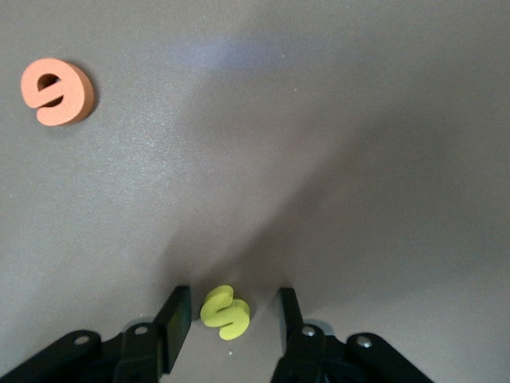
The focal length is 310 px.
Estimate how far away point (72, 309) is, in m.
0.156
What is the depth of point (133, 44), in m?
0.131
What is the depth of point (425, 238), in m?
0.149
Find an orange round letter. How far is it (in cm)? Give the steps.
Pixel: (56, 92)
Endpoints: (22, 98), (91, 84)
Size in the image = √((91 - 22)² + (98 - 84)²) = 70 px
Actual size ≈ 2.8 cm
Depth = focal length · actual size / size in the image = 310 · 2.8 / 70 = 12.4 cm
